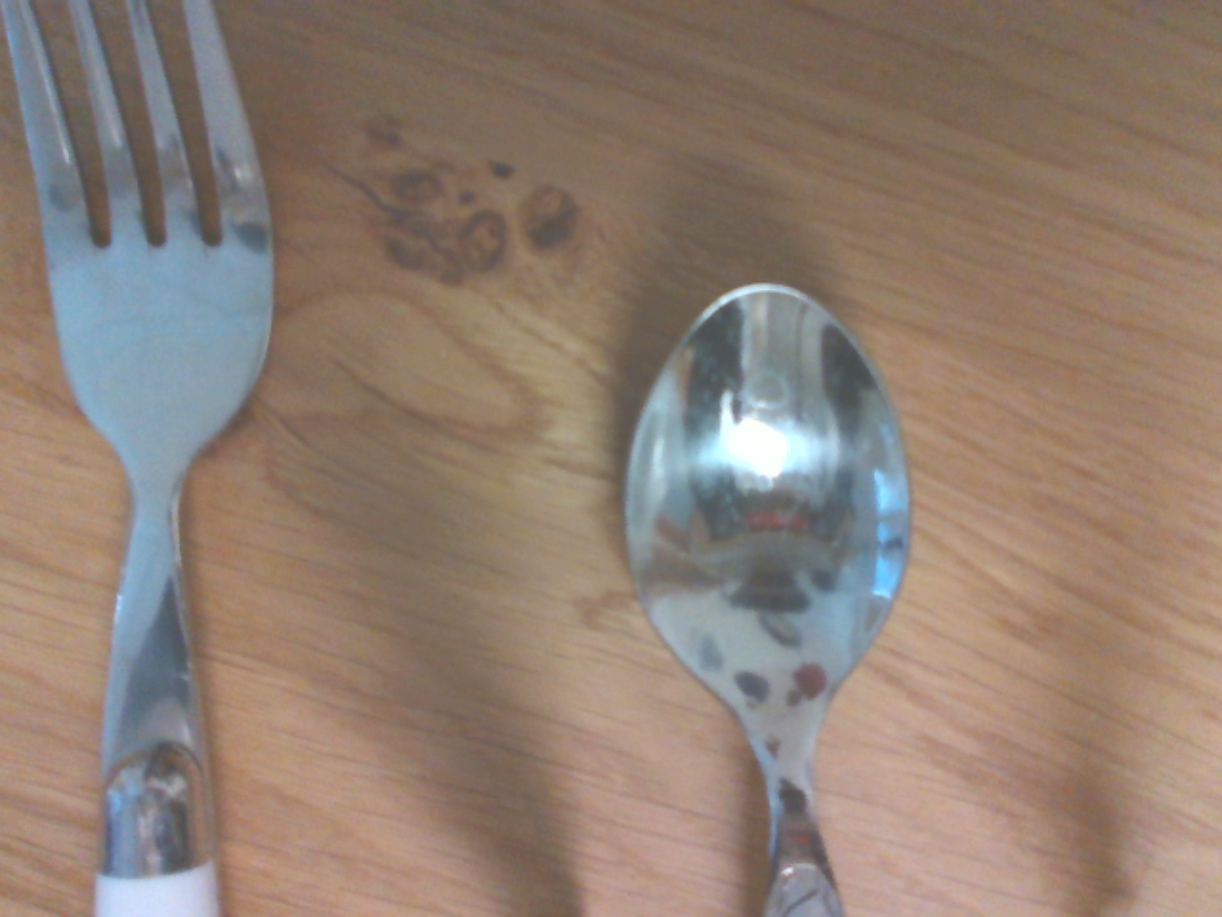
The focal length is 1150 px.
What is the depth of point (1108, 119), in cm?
16.0
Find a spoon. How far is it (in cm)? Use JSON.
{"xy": [766, 507], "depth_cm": 14.4}
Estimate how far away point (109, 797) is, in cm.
14.9
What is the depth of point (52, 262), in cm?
15.3
